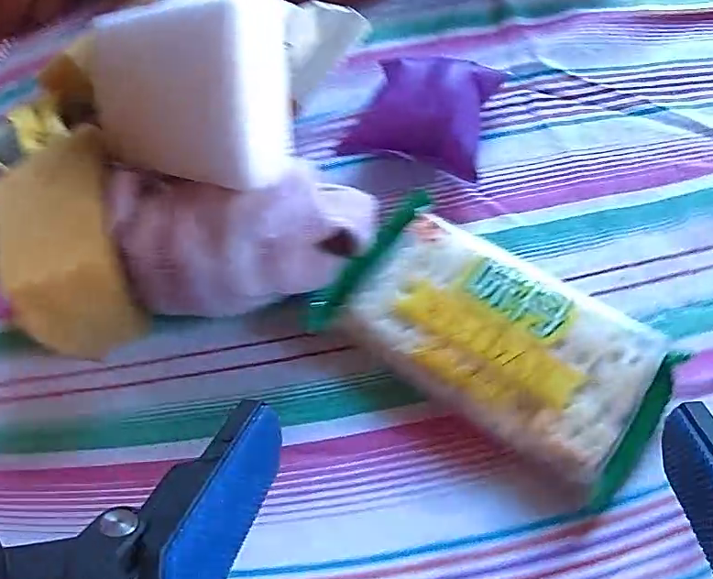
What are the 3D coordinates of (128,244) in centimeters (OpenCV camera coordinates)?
(-7.5, -1.3, 17.4)

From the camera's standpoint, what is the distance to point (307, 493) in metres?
0.164

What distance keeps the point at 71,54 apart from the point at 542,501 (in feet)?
0.875

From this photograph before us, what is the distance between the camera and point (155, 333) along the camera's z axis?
20.2cm

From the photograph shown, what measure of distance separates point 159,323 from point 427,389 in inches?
4.12

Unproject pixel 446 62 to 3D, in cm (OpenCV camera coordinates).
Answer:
(3.3, -8.8, 20.5)

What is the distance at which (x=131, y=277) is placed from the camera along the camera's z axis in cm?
17.8

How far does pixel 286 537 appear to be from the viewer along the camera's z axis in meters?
0.159

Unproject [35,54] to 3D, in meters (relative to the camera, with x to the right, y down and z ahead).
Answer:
(-0.232, -0.153, 0.322)

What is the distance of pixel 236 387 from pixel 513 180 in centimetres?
12.6

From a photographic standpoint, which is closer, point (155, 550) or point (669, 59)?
point (155, 550)

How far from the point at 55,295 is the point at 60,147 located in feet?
0.226

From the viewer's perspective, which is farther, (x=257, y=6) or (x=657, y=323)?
(x=657, y=323)

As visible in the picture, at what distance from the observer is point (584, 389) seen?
0.145 meters

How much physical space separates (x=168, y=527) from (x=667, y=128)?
0.750 feet

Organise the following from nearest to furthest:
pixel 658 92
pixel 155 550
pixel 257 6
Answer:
pixel 155 550 < pixel 257 6 < pixel 658 92

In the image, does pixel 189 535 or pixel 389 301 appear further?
pixel 389 301

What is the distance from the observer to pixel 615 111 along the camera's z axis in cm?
21.3

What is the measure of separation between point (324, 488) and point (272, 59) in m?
0.125

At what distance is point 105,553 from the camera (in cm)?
7.1

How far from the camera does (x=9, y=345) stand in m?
0.212

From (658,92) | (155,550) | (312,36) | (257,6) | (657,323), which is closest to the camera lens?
(155,550)

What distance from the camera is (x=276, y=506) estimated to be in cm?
16.4
